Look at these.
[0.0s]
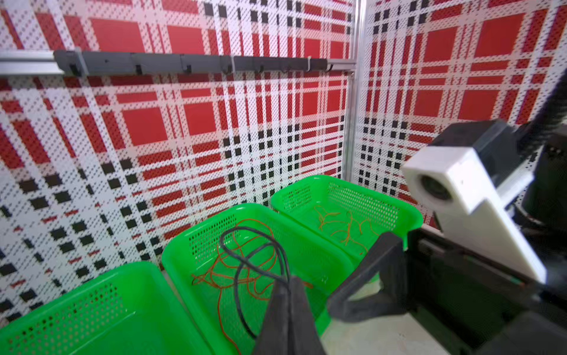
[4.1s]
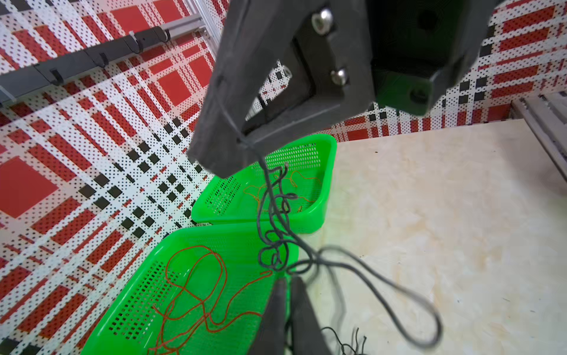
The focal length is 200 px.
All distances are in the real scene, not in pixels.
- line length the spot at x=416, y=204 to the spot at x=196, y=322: 19.1 inches
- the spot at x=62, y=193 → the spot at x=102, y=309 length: 9.6 inches
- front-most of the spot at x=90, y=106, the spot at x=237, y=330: the spot at x=237, y=330
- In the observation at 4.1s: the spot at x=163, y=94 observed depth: 20.8 inches
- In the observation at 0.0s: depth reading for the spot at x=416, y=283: 6.7 inches
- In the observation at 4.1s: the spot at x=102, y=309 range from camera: 16.7 inches
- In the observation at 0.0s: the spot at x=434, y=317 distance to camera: 6.0 inches
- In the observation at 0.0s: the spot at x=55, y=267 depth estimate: 16.1 inches
